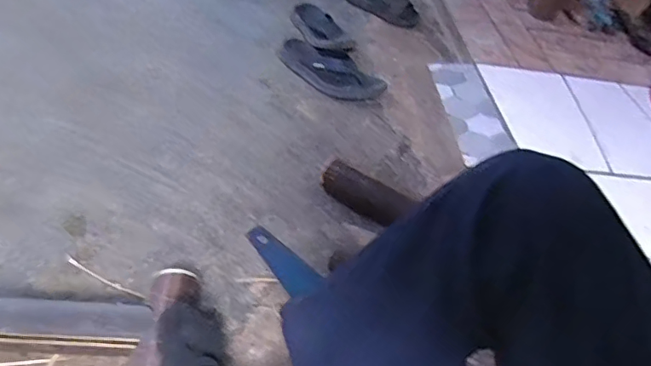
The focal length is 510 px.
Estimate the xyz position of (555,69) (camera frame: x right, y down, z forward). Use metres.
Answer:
(0.581, -0.287, 1.278)

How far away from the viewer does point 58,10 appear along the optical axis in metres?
1.190

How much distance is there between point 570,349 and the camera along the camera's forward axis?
0.397 m

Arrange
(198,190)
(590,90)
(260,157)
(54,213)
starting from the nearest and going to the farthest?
(54,213) → (198,190) → (260,157) → (590,90)

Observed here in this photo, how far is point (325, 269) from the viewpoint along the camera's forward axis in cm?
80.0

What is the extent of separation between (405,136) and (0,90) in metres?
0.799

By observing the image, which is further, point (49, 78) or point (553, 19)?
point (553, 19)

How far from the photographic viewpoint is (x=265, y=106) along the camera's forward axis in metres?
1.093

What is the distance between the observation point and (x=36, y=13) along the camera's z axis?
45.74 inches

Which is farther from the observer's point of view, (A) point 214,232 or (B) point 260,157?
(B) point 260,157

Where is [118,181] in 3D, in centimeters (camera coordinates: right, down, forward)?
(-35.4, -0.2, 86.6)

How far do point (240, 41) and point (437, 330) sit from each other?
976 millimetres

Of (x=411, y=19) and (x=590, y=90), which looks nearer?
(x=590, y=90)

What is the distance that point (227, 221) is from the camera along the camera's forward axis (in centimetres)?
83.9

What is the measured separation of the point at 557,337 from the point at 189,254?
0.552 m

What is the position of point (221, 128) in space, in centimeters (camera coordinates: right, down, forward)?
(-20.8, -10.9, 102.0)

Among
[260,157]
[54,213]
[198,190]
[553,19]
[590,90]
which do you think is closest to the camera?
[54,213]

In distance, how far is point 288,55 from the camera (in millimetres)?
1187

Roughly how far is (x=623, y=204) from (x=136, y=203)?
0.870 metres

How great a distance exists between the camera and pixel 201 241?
0.806 meters

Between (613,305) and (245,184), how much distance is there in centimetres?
65.0

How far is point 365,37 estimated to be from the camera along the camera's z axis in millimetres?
1348

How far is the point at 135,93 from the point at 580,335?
0.921 m
